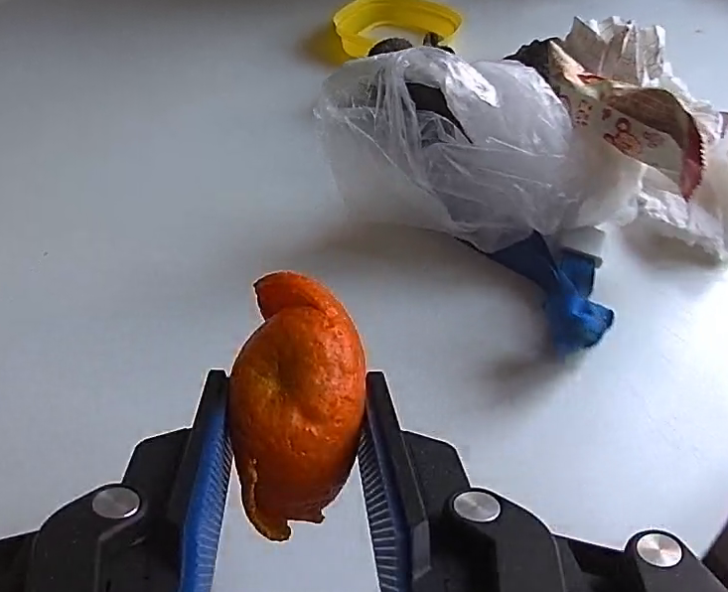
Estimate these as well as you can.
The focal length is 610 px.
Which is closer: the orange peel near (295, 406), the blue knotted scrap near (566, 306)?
That's the orange peel.
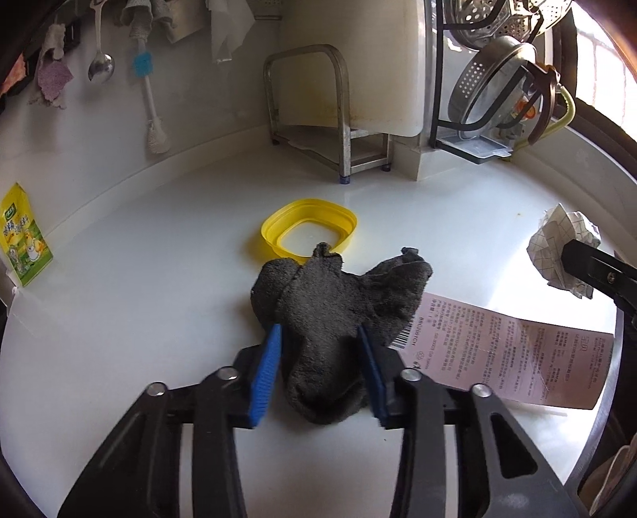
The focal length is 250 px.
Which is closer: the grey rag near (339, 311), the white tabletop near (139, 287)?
That's the grey rag.
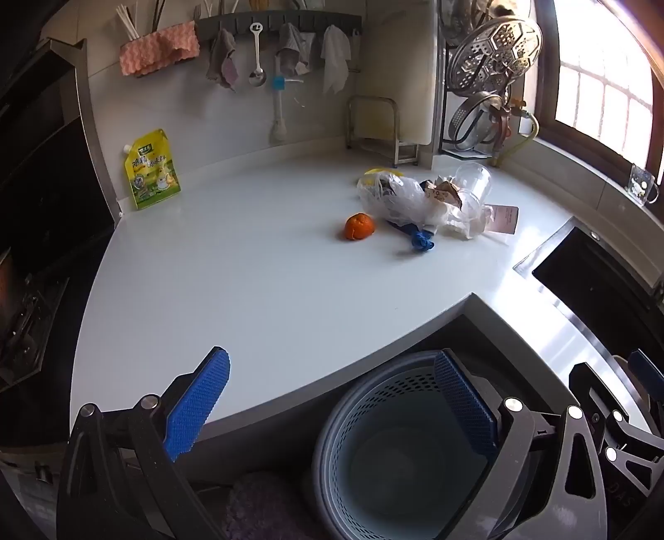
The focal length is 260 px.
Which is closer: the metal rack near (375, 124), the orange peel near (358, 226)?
That's the orange peel.
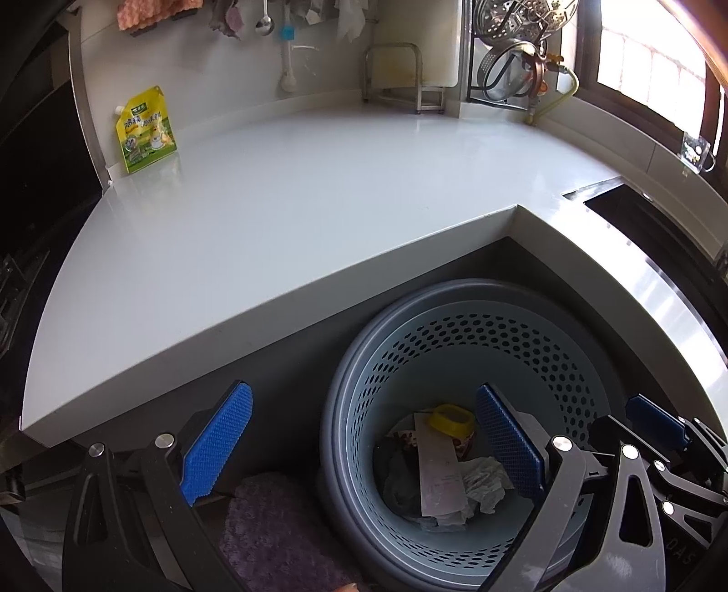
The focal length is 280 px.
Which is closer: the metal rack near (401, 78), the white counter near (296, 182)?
That's the white counter.
